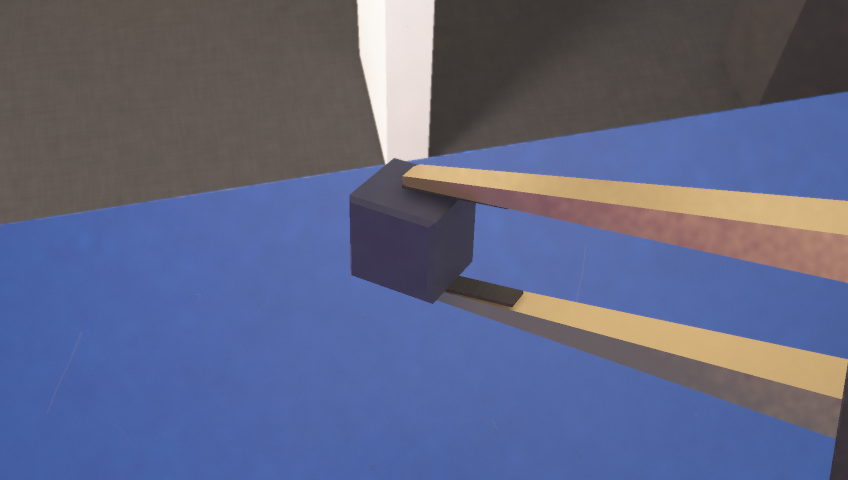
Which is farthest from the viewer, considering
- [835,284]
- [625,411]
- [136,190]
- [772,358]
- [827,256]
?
[136,190]

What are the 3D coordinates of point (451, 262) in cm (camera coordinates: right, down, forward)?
(0.7, 0.6, 28.1)

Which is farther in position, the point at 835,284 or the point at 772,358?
the point at 835,284

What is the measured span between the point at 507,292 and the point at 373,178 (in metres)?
0.05

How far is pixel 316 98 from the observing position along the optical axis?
5.246 ft

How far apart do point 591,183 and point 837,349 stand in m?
0.19

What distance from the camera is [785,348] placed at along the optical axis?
252 millimetres

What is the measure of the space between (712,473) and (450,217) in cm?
15.8

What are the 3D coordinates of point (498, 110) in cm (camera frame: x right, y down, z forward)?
(11.1, -19.4, 159.4)

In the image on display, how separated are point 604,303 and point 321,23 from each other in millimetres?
1349

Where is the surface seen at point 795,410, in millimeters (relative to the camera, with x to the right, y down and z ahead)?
(85, 39, 243)

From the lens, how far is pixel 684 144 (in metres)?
0.44

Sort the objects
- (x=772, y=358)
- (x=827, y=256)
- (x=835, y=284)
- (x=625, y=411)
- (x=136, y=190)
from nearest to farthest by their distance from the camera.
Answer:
(x=827, y=256) < (x=772, y=358) < (x=625, y=411) < (x=835, y=284) < (x=136, y=190)

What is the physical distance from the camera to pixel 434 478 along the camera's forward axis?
36.4cm

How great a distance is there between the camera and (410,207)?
26.9 centimetres

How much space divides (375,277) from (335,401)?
0.11m

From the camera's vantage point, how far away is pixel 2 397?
14.80 inches

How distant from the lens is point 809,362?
24.7cm

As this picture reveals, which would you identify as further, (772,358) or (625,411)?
(625,411)

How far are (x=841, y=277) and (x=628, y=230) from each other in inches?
1.84

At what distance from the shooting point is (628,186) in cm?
24.9

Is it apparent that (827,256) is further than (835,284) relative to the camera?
No

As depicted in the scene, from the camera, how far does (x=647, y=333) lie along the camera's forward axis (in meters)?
0.26
